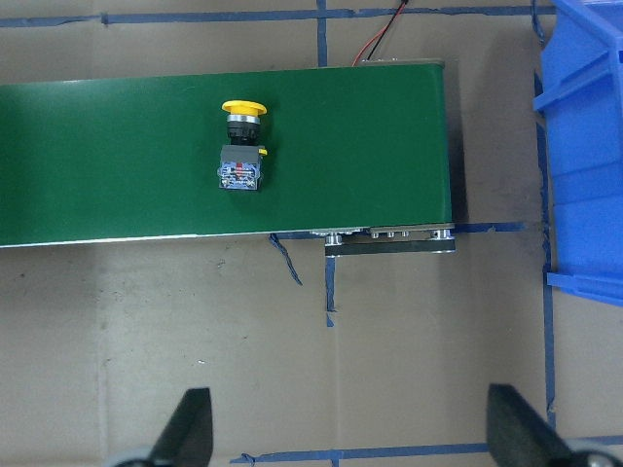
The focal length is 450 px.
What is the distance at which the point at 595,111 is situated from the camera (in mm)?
403

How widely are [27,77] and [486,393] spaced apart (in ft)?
1.978

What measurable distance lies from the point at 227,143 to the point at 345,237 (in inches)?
5.60

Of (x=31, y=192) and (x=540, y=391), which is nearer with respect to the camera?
(x=31, y=192)

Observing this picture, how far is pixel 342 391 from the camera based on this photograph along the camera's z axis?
0.488 metres

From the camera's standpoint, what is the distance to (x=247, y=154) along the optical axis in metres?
0.397

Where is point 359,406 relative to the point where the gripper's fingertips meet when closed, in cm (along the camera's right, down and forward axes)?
(3.8, 12.9, 32.8)

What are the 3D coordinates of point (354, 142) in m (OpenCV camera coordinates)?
(0.038, -0.085, 0.421)

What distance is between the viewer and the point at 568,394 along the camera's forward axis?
494 mm

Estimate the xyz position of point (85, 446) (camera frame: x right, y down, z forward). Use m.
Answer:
(-0.244, 0.227, 0.482)

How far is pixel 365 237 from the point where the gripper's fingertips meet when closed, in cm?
28.2

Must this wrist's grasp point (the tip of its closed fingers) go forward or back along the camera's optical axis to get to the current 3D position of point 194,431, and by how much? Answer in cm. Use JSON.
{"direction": "back", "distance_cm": 3.5}

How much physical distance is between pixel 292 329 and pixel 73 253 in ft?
0.814

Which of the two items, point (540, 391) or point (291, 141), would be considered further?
point (540, 391)

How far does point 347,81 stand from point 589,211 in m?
0.259

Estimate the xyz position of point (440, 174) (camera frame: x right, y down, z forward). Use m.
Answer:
(0.118, -0.055, 0.422)

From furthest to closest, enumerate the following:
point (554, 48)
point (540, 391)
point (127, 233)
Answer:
1. point (540, 391)
2. point (554, 48)
3. point (127, 233)

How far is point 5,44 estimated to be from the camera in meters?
0.485

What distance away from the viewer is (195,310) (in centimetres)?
48.6

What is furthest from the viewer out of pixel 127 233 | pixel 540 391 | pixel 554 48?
pixel 540 391

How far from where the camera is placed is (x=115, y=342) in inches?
19.05

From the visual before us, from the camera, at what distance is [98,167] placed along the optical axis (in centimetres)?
41.5

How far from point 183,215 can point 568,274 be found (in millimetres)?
390

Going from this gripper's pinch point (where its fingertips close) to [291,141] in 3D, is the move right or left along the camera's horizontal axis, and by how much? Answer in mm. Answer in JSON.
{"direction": "left", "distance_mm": 32}

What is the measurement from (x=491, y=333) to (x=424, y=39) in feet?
1.079

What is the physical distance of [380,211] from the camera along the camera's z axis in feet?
1.372

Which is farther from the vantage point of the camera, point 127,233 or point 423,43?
point 423,43
